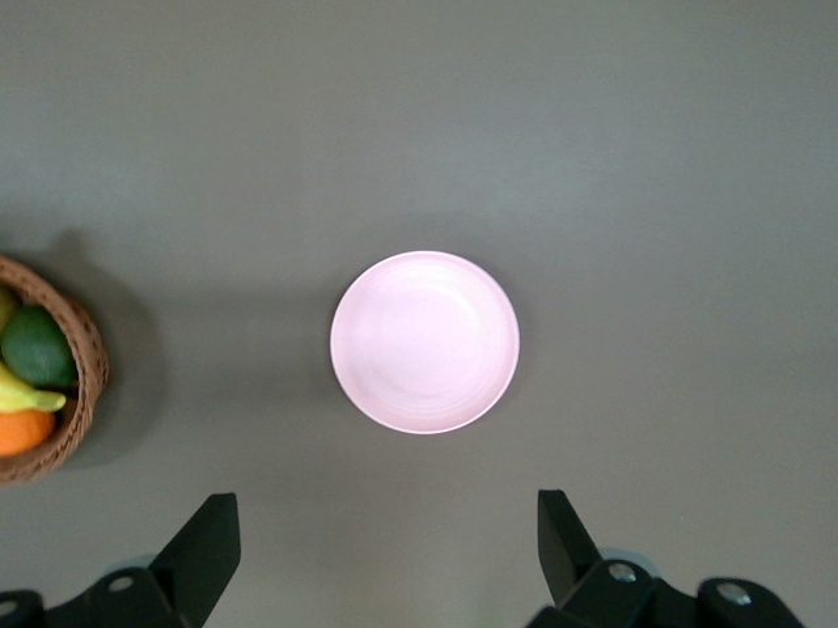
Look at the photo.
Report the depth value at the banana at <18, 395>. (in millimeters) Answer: 484 mm
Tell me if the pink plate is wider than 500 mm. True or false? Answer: False
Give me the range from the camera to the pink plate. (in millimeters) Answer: 549 mm
